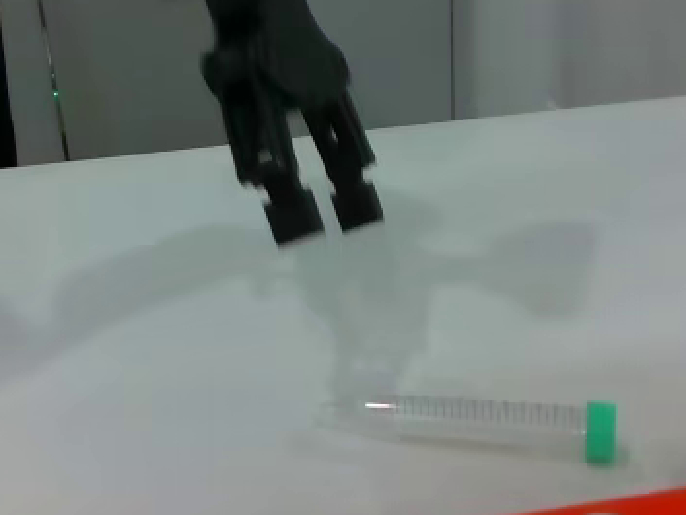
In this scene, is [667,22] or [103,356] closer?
[103,356]

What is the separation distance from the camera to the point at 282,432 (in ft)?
1.590

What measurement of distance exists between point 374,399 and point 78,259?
0.203m

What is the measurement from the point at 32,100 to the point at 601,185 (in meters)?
1.340

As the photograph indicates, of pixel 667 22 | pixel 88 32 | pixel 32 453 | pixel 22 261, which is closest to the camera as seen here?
pixel 32 453

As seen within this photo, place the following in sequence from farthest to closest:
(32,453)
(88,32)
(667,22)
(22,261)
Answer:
(88,32), (667,22), (22,261), (32,453)

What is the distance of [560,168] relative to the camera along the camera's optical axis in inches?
28.49

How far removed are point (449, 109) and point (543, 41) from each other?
431 mm

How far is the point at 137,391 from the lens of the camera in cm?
51.2

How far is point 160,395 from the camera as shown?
0.509 meters

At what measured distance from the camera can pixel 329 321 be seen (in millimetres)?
564

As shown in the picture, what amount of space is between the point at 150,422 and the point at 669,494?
0.220 meters

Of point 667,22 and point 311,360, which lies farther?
point 667,22

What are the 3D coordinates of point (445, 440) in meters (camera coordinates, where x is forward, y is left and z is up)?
(0.480, -0.041, -0.074)

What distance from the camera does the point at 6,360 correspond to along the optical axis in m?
0.535

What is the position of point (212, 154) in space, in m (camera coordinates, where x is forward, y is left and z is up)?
(0.748, 0.083, 0.066)

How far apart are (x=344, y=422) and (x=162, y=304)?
0.436 feet

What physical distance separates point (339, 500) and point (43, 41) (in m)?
1.485

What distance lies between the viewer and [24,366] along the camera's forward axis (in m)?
0.530

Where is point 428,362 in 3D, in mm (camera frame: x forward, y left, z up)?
(531, -38, -47)

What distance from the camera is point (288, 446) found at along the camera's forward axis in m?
0.477

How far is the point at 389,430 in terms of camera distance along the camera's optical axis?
486mm
